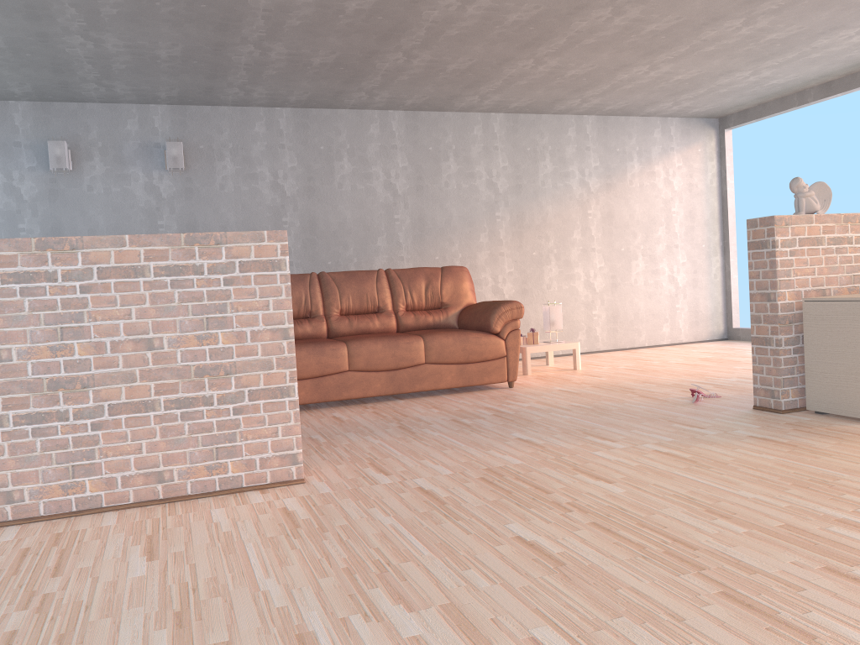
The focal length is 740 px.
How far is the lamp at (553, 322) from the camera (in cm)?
661.9
